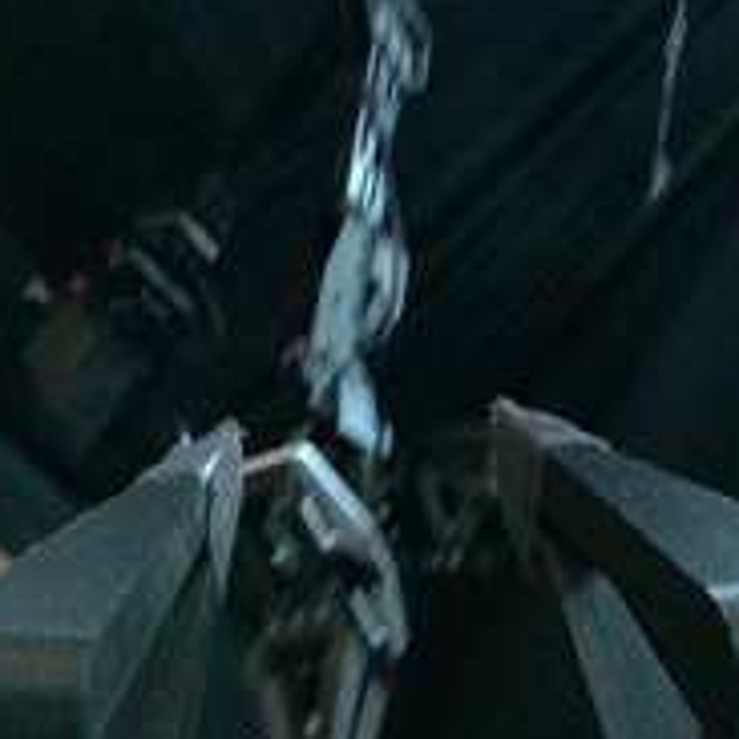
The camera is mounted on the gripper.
what is distance of point column 660, row 171 to the camera
(in cm)
88.2 cm
Quick one: depth of point column 284, row 672 (cm)?
31.5 cm
Does the camera see point column 514, row 490 at a greater distance than point column 676, row 353?
no
